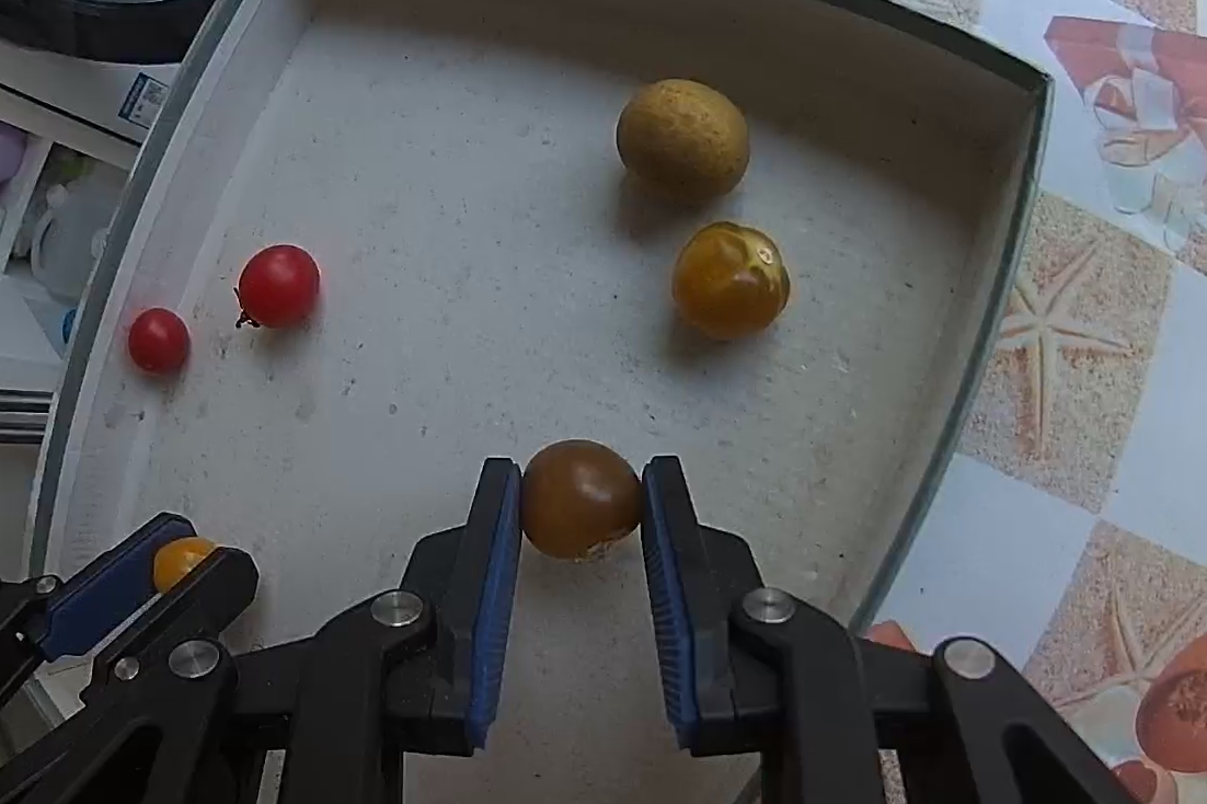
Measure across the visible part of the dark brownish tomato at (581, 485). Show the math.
True size: about 2.2 cm
Endpoints: (581, 439), (581, 560)
Apparent size = 560 - 439 = 121 px
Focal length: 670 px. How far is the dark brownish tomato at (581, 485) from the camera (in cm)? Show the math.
Depth = focal length * true size / apparent size = 670 * 2.2 / 121 = 12.2 cm
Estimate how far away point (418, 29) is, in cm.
17.9
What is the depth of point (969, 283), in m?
0.116
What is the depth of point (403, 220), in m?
0.169
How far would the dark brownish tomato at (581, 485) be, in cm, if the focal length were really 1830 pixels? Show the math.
Depth = focal length * true size / apparent size = 1830 * 2.2 / 121 = 33.3 cm
